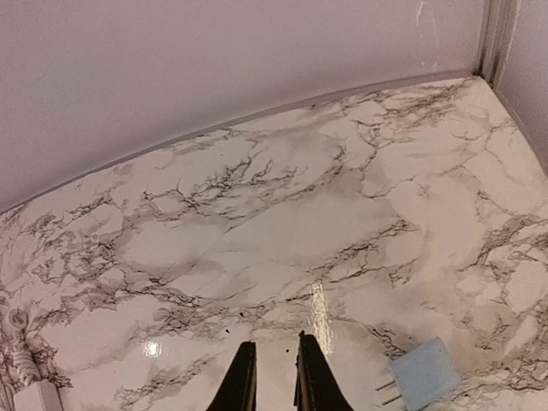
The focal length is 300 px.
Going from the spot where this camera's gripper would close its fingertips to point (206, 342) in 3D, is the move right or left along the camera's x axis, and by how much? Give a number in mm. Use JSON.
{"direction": "left", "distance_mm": 55}

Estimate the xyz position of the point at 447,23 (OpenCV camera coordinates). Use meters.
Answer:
(0.220, -0.219, 0.267)

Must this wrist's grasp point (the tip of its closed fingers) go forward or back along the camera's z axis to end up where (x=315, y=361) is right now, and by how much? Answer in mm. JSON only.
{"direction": "back", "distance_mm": 18}

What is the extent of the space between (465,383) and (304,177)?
0.241 meters

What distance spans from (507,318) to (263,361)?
0.679 feet

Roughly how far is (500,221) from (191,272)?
30.1cm

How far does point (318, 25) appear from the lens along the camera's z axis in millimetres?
284

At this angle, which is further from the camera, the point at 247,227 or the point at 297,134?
the point at 297,134

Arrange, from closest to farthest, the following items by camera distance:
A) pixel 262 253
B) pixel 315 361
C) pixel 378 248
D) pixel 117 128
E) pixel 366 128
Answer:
pixel 315 361
pixel 378 248
pixel 262 253
pixel 366 128
pixel 117 128

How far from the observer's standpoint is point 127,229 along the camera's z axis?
339 millimetres

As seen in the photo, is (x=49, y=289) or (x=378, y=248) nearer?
(x=378, y=248)

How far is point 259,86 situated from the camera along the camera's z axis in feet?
1.159

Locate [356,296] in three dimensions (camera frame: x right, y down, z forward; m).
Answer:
(0.073, 0.076, 0.225)

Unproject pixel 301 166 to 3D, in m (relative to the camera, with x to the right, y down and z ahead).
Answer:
(0.036, -0.038, 0.306)

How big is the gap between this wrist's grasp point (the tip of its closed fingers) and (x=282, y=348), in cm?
14.5

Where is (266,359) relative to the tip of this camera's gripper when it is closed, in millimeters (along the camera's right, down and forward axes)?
(-1, 76, 127)

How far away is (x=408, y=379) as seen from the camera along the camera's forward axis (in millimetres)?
134

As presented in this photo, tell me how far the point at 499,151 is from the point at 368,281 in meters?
0.200

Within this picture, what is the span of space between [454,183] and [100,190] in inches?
17.89

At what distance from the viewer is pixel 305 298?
0.238 m

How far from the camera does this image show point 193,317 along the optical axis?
0.844ft

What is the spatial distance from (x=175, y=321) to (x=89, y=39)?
329mm

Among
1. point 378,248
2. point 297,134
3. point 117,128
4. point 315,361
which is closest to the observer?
point 315,361

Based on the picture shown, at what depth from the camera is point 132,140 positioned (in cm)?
41.2

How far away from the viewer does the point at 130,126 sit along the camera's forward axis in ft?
1.277

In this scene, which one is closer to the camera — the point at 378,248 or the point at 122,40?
the point at 378,248

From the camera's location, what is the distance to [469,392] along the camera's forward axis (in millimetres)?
156
